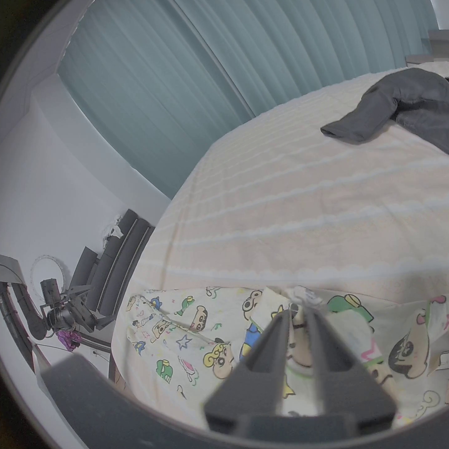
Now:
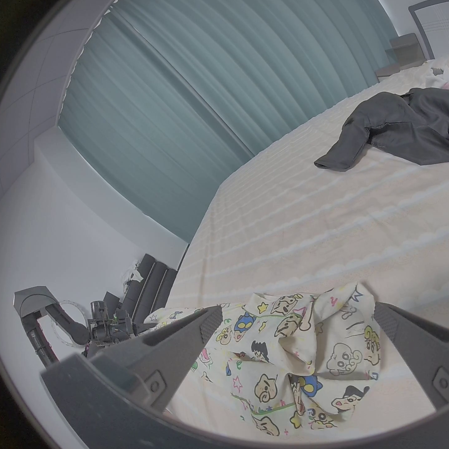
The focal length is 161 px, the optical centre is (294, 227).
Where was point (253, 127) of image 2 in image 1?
[260, 86]
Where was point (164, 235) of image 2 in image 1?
[149, 191]
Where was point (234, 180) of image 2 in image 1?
[228, 139]
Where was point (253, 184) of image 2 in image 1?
[246, 146]
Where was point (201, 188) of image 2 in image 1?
[194, 145]
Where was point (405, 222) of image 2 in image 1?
[431, 228]
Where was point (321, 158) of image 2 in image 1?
[331, 124]
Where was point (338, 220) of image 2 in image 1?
[340, 203]
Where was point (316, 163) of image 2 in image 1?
[323, 129]
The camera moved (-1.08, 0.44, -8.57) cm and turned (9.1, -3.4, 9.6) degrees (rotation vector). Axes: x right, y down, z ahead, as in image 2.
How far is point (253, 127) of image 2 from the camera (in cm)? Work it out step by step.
Match in image 1: (260, 86)
Lens distortion: too large to triangulate
Depth by eye ≈ 121.4 cm
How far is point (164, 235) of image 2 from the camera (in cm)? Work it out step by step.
Match in image 1: (149, 191)
Lens distortion: too large to triangulate
Depth by eye ≈ 182.1 cm
